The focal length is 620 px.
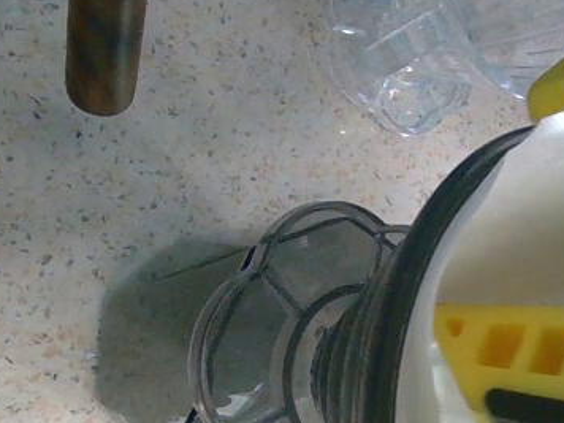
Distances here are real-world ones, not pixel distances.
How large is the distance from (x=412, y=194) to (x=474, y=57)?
98mm

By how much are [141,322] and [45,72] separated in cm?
10.0

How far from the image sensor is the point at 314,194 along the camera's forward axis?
0.959ft

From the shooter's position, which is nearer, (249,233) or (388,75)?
(249,233)

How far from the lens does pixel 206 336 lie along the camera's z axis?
153 mm

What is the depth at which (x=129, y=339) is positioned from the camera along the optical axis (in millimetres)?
238

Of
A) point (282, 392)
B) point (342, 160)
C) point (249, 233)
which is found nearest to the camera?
point (282, 392)

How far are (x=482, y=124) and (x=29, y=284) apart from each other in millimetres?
260

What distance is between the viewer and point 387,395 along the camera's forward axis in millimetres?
83

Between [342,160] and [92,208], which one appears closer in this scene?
[92,208]

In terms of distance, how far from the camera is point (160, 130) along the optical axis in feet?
0.846

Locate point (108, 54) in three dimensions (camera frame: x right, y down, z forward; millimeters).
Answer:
(-51, -46, 192)

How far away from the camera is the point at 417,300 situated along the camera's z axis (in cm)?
8.7

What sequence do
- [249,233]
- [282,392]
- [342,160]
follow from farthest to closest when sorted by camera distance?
[342,160] → [249,233] → [282,392]

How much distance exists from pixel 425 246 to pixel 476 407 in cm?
4.4

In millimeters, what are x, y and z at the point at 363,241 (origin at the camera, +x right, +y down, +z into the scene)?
(23, 9, 173)

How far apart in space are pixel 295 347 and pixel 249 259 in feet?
0.088

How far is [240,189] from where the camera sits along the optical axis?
0.272 metres

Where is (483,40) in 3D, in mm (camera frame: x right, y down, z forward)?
(102, -86, 311)

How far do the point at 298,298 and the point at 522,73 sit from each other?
186 millimetres

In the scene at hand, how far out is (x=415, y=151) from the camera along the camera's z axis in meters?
0.329

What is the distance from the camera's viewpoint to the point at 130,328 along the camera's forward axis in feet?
0.785

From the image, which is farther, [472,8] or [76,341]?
[472,8]
